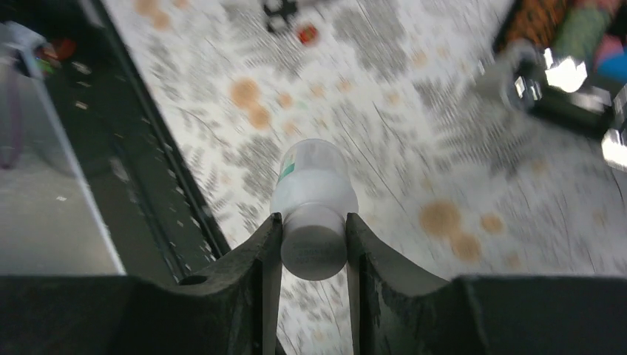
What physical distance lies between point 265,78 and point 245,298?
38.4 cm

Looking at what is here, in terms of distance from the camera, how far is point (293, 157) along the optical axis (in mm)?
186

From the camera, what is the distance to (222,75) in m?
0.431

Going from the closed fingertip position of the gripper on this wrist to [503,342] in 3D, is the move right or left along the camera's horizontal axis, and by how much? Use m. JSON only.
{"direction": "right", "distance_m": 0.019}

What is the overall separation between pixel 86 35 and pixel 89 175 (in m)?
0.212

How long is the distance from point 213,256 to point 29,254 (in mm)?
280

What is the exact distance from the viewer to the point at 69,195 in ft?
1.472

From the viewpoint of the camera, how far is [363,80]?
39.6 cm

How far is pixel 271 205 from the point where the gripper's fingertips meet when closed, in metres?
0.027

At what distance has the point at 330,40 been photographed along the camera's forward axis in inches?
16.13

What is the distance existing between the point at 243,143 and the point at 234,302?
0.366 metres

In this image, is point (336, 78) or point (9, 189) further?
point (9, 189)

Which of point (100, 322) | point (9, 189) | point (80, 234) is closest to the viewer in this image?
point (100, 322)

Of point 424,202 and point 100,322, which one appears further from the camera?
point 424,202

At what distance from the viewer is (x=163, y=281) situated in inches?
16.11

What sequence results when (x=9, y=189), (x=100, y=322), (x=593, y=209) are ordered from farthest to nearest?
(x=9, y=189) > (x=593, y=209) > (x=100, y=322)

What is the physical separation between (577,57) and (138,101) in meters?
0.527

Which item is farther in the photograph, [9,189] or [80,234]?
[9,189]

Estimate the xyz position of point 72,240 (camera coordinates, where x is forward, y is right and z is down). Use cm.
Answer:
(44.0, -34.0, 8.3)

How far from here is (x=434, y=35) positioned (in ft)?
1.270

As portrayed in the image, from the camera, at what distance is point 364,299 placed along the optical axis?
3.80 inches

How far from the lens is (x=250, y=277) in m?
0.080

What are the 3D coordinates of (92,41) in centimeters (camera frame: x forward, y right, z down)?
(47.0, -33.3, -20.8)

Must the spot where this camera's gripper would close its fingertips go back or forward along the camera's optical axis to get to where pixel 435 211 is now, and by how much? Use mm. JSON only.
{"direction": "forward", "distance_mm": 216}

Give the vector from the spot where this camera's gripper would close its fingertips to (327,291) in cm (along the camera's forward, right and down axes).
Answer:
(22.7, 1.4, 11.1)

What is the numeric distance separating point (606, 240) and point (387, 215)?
22.7cm

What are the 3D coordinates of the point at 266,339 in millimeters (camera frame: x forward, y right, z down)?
(104, -16, 52)
